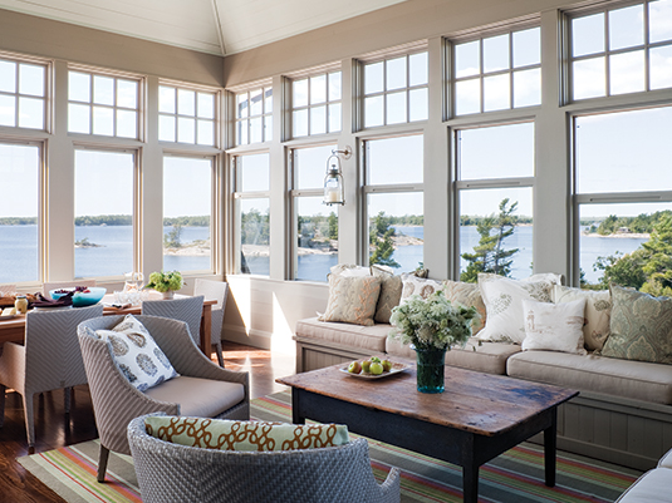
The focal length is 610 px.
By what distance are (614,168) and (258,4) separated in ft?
13.4

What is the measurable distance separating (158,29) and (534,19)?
13.1ft

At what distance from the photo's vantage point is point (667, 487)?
83.8 inches

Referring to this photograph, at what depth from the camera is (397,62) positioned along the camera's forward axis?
5831 millimetres

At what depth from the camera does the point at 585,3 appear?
14.9ft

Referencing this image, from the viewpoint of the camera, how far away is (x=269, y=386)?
526 centimetres

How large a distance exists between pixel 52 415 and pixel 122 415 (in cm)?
177

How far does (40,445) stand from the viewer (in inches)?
151

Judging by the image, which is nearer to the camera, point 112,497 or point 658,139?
point 112,497

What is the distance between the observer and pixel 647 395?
3.47m

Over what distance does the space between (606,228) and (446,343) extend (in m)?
2.14

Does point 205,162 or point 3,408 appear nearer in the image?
point 3,408

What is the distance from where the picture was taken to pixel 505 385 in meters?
3.34

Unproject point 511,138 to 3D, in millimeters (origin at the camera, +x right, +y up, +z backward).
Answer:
(1462, 940, -5072)

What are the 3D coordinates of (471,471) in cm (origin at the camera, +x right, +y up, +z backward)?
(60, -98, -271)

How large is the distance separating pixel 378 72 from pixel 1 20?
11.8ft

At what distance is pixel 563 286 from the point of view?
14.5 feet

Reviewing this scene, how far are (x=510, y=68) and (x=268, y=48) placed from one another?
293cm

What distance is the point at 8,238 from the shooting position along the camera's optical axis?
5.84 metres

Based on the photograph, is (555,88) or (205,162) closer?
(555,88)

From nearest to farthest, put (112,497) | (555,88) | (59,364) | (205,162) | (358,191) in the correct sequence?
(112,497) → (59,364) → (555,88) → (358,191) → (205,162)

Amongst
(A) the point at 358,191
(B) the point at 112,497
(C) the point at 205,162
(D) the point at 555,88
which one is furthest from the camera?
(C) the point at 205,162

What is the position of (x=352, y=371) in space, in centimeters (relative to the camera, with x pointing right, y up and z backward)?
(9, -70, -353)
